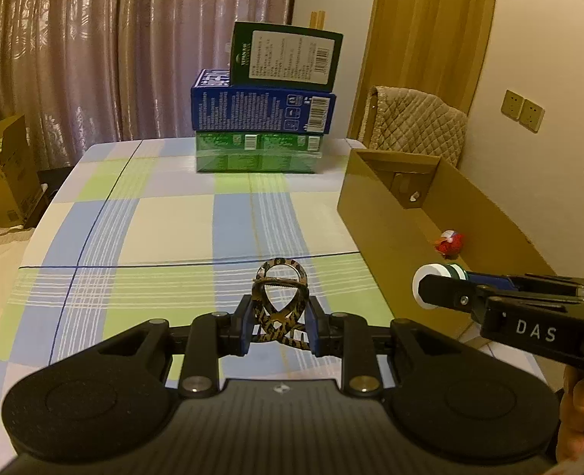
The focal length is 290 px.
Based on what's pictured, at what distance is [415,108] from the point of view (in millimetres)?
753

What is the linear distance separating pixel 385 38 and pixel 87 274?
882mm

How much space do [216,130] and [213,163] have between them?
73 mm

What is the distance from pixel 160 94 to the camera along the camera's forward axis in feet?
4.069

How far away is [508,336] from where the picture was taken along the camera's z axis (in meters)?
0.092

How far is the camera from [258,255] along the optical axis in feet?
1.395

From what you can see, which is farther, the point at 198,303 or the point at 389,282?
the point at 389,282

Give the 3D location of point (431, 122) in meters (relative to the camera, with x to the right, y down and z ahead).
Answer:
(0.449, -0.366, 0.788)

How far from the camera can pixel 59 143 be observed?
1209 mm

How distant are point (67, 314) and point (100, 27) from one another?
145.7 centimetres

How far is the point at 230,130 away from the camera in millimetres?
525

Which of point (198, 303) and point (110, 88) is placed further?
point (110, 88)

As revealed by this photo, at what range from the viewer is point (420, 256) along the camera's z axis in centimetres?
30.4

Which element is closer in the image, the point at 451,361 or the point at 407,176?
the point at 451,361

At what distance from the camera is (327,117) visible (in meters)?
0.543

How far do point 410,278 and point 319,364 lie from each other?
149 millimetres

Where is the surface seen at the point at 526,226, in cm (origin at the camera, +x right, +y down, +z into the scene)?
(77.3, -3.1, 70.4)
